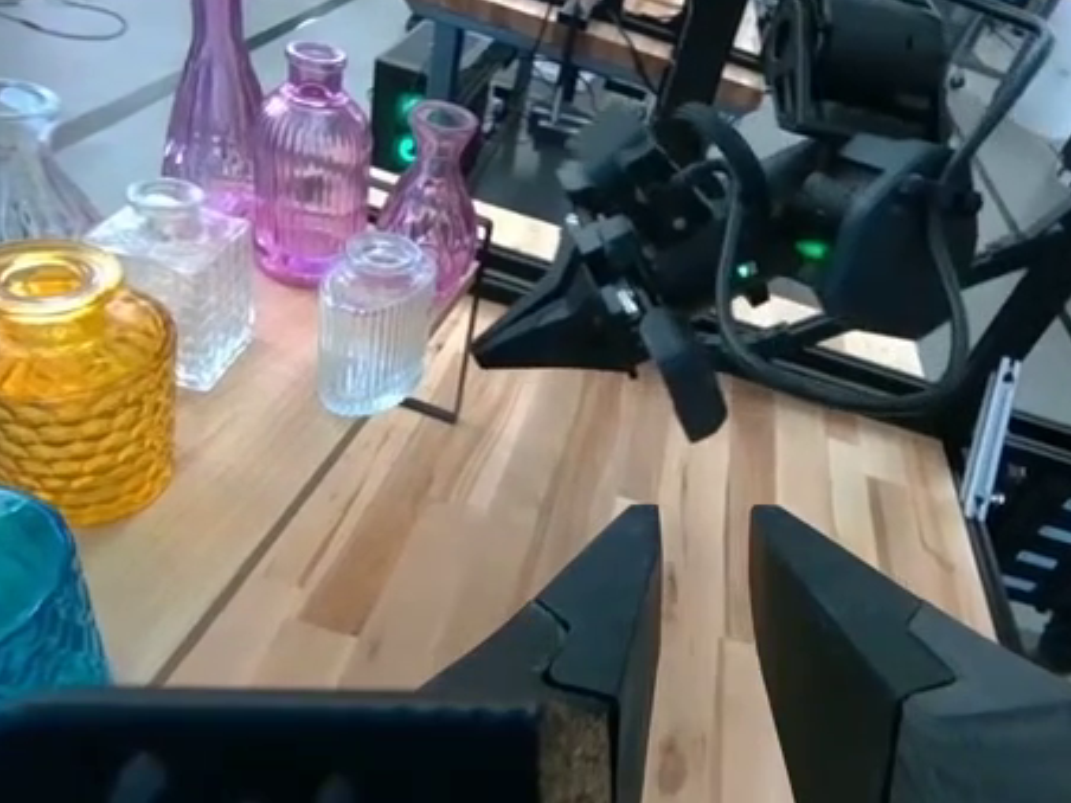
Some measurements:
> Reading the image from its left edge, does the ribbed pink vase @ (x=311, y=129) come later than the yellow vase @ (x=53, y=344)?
yes
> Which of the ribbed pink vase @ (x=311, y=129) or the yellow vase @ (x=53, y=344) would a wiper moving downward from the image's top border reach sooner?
the ribbed pink vase
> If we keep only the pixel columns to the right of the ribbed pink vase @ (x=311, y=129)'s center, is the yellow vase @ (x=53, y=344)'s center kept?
no
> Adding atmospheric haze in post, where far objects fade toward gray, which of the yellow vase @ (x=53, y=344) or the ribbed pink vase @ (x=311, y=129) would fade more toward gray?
the ribbed pink vase
